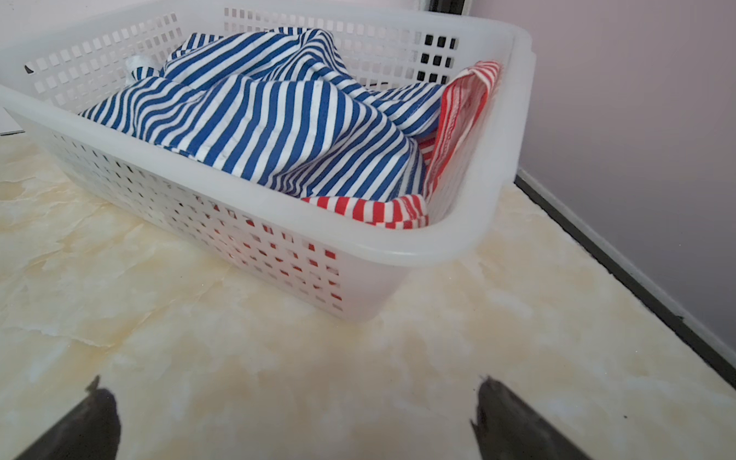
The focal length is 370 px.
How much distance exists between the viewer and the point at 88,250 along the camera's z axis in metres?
0.236

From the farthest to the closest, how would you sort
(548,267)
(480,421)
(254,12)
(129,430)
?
(254,12)
(548,267)
(129,430)
(480,421)

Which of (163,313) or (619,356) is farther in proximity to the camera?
(619,356)

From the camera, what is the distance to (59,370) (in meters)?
0.180

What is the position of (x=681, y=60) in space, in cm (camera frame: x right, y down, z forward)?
(21.3, -11.3, 29.6)

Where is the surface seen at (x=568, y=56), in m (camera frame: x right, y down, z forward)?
(0.178, -0.151, 0.367)

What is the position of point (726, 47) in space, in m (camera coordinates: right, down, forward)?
(0.222, -0.110, 0.274)

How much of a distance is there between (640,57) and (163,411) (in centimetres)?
39.8

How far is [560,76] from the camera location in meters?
0.379

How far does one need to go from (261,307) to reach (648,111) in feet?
1.050

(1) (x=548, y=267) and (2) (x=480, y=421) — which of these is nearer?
(2) (x=480, y=421)

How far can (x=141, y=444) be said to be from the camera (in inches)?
6.55

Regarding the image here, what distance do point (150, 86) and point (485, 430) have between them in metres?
0.253

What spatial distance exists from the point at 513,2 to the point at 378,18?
169 millimetres

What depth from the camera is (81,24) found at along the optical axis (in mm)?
269

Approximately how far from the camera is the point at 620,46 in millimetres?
328

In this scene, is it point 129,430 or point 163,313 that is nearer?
point 129,430

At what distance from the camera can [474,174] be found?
157mm

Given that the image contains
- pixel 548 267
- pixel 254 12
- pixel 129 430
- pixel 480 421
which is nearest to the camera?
pixel 480 421

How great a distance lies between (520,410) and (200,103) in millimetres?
193

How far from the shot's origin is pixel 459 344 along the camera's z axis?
0.228 metres

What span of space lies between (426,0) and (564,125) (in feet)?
0.766

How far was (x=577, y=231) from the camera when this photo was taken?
1.266 feet
